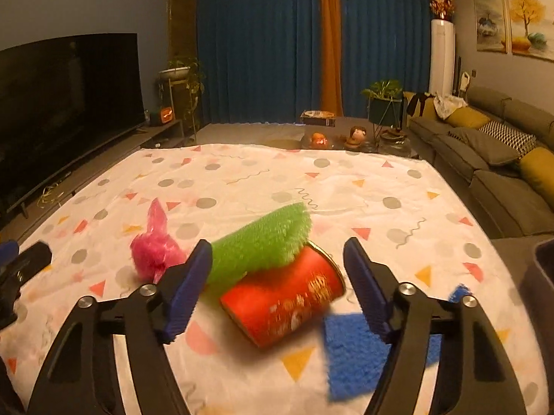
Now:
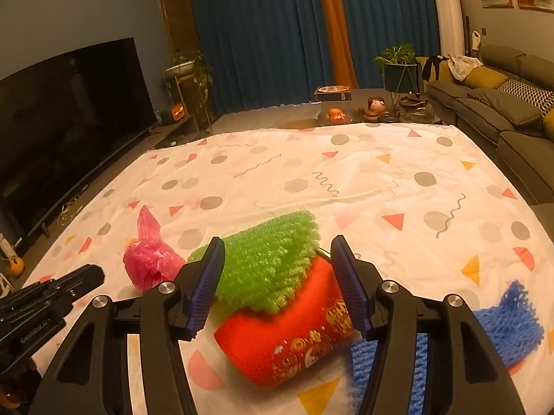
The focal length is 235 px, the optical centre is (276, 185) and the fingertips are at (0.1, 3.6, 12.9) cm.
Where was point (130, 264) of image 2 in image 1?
[137, 252]
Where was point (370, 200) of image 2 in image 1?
[343, 215]
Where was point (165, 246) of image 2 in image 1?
[171, 239]
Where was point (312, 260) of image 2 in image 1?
[301, 248]
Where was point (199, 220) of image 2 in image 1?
[195, 216]
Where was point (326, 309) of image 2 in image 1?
[309, 281]
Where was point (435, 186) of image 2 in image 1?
[400, 209]
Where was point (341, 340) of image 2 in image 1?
[317, 309]
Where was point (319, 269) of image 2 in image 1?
[306, 254]
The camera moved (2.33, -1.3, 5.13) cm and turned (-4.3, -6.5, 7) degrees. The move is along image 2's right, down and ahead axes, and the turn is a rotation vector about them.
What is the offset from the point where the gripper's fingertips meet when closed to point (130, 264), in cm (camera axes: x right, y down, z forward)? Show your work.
Same point in image 1: (137, 252)
Lens distortion: too large to triangulate
Depth ≈ 16.8 cm
Right of the camera ≈ -12.7 cm
Down from the camera ≈ 6.9 cm
Offset = (right, down, depth) - fingertips = (-12.7, 6.9, 16.8) - (0.1, 3.6, 12.9) = (-12.8, 3.3, 3.9) cm
Is that point where the fingertips would close? no
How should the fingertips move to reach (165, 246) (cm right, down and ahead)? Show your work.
Same point in image 1: (171, 239)
Lens distortion: large, but it mostly cancels out here
Corrected for the turn = (171, 239) rotated by (4.3, 6.5, -7) degrees = (209, 229)
Disparity in x = 209 - 165 = 44 px
Pixels from centre = 209 - 276 = -67 px
Depth = (focal length × move right - pixels from centre × move ahead) / disparity = (235 × 2.33 - (-67) × 5.13) / 44 = (547.55 - (-343.71)) / 44 = 891.26 / 44 = 20.3 cm
Right of the camera ≈ -10.6 cm
Down from the camera ≈ 5.8 cm
Offset = (right, down, depth) - fingertips = (-10.6, 5.8, 20.3) - (0.1, 3.6, 12.9) = (-10.7, 2.2, 7.4) cm
Is that point where the fingertips would close? no
